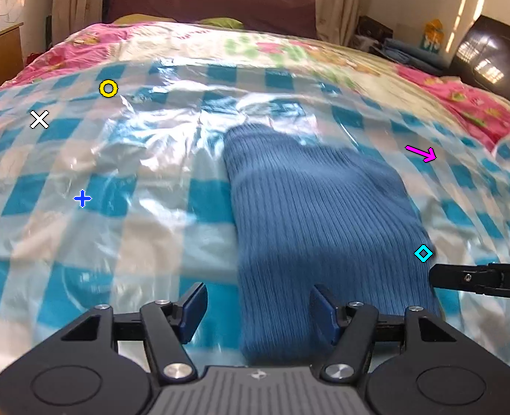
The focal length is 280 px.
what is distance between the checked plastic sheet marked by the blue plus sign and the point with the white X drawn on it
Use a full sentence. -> The actual distance between the checked plastic sheet marked by the blue plus sign and the point with the white X drawn on it is close to 0.214 metres.
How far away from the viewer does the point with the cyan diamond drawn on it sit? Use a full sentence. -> The point with the cyan diamond drawn on it is at a depth of 0.196 metres.
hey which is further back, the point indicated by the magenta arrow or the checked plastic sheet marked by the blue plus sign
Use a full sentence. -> When the point indicated by the magenta arrow and the checked plastic sheet marked by the blue plus sign are compared by camera distance, the farther is the point indicated by the magenta arrow.
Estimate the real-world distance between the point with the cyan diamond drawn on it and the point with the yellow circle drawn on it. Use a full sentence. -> The distance separating the point with the cyan diamond drawn on it and the point with the yellow circle drawn on it is roughly 0.515 metres.
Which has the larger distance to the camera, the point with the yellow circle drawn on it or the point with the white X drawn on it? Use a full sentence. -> When the point with the yellow circle drawn on it and the point with the white X drawn on it are compared by camera distance, the farther is the point with the yellow circle drawn on it.
